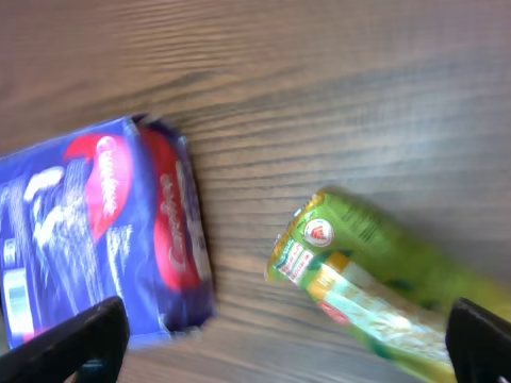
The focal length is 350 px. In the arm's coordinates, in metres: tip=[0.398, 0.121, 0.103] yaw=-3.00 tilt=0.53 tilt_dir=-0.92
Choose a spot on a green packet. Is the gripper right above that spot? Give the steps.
Green packet: at (379, 278)
Where the gripper would land: (325, 269)
Error right in the picture ≈ 0.024 m
Error up in the picture ≈ -0.004 m
Picture right, in the arm's axes = (cos(yaw), sin(yaw)) = (cos(-3.00), sin(-3.00)) = (-0.990, -0.141)
Picture up, in the arm's axes = (-sin(yaw), cos(yaw)) = (0.141, -0.990)
Move = error right × picture right + error up × picture up = 0.024 × (-0.990, -0.141) + (-0.004) × (0.141, -0.990) = (-0.024, 0.001) m
Goal = tip + move = (0.398, 0.121) + (-0.024, 0.001) = (0.374, 0.122) m
Distance to move = √((-0.024)² + 0.001²) = 0.024 m
Lined up (within 0.02 m)? 0.024 ≥ 0.02, so no
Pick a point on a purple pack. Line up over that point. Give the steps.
Purple pack: at (98, 232)
Where the gripper would land: (325, 269)
Error right in the picture ≈ -0.119 m
Error up in the picture ≈ 0.014 m
Picture right, in the arm's axes = (cos(yaw), sin(yaw)) = (cos(-3.00), sin(-3.00)) = (-0.990, -0.141)
Picture up, in the arm's axes = (-sin(yaw), cos(yaw)) = (0.141, -0.990)
Move = error right × picture right + error up × picture up = -0.119 × (-0.990, -0.141) + 0.014 × (0.141, -0.990) = (0.120, 0.003) m
Goal = tip + move = (0.398, 0.121) + (0.120, 0.003) = (0.518, 0.124) m
Distance to move = √(0.120² + 0.003²) = 0.120 m
Lined up before the move (within 0.02 m)? 0.120 ≥ 0.02, so no
